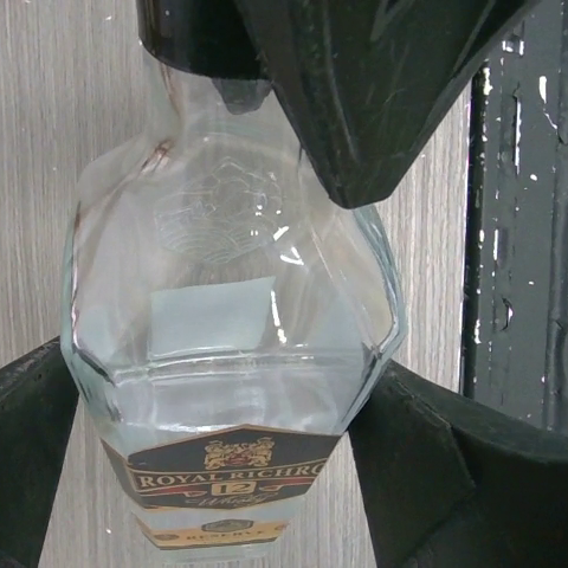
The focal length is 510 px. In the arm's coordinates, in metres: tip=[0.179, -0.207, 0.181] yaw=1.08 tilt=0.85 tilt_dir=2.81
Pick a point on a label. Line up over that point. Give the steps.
Label: pixel (246, 466)
Where the gripper would land: (207, 348)
Error right in the image ~ 0.016 m
Error up in the image ~ -0.021 m
Image right, in the arm's axes = (cos(yaw), sin(yaw)) = (cos(1.08), sin(1.08)) = (0.471, 0.882)
Image up, in the arm's axes = (-sin(yaw), cos(yaw)) = (-0.882, 0.471)
Move = error right * image right + error up * image up = 0.016 * (0.471, 0.882) + (-0.021) * (-0.882, 0.471) = (0.026, 0.004) m
New position = tip + move = (0.179, -0.207) + (0.026, 0.004) = (0.205, -0.203) m
Distance to move = sqrt(0.026**2 + 0.004**2) = 0.026 m
Lined up before moving (within 0.02 m)? 0.026 >= 0.02, so no
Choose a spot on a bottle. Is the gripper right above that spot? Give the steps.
Bottle: pixel (232, 336)
Where the gripper would land: (207, 348)
Error right in the image ~ 0.016 m
Error up in the image ~ 0.011 m
Image right, in the arm's axes = (cos(yaw), sin(yaw)) = (cos(1.08), sin(1.08)) = (0.471, 0.882)
Image up, in the arm's axes = (-sin(yaw), cos(yaw)) = (-0.882, 0.471)
Move = error right * image right + error up * image up = 0.016 * (0.471, 0.882) + 0.011 * (-0.882, 0.471) = (-0.002, 0.019) m
New position = tip + move = (0.179, -0.207) + (-0.002, 0.019) = (0.177, -0.188) m
Distance to move = sqrt((-0.002)**2 + 0.019**2) = 0.019 m
Lined up (within 0.02 m)? 0.019 < 0.02, so yes
